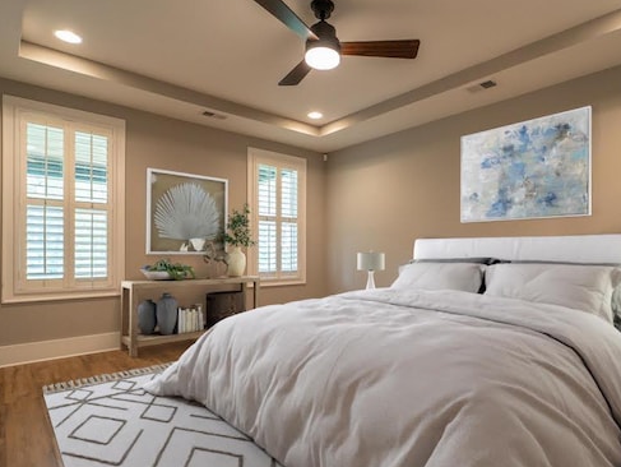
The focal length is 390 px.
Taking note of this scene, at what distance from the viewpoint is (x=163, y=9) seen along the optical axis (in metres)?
2.78

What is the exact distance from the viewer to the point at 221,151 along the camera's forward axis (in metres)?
4.93

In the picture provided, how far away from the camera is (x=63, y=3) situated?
2.76 meters

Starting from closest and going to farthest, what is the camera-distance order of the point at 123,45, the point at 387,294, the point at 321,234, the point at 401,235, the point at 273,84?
the point at 387,294
the point at 123,45
the point at 273,84
the point at 401,235
the point at 321,234

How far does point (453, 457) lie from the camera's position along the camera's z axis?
1103 millimetres

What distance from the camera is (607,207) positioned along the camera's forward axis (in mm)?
3013

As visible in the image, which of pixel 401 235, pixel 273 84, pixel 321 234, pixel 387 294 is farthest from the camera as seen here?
pixel 321 234

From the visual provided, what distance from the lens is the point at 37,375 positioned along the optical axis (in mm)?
3309

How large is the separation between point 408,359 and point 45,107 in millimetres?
4033

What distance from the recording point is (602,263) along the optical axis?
2.80 meters

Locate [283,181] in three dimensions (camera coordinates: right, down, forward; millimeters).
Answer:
(-354, -706, 5471)

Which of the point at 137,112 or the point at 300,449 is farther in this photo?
the point at 137,112

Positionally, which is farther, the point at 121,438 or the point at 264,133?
the point at 264,133

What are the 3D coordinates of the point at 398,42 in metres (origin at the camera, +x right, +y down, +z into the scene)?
(0.59, -1.25, 2.59)

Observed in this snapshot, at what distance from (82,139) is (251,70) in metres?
1.83

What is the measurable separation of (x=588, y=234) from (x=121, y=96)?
175 inches

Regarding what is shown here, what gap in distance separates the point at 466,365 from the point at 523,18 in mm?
2567

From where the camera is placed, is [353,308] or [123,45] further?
[123,45]

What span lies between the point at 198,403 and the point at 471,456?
1.91m

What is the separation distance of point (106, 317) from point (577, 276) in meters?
4.23

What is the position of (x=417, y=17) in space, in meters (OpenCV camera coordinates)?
(0.76, -1.52, 2.76)

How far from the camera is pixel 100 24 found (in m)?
3.00

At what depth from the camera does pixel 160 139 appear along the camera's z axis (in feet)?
14.8
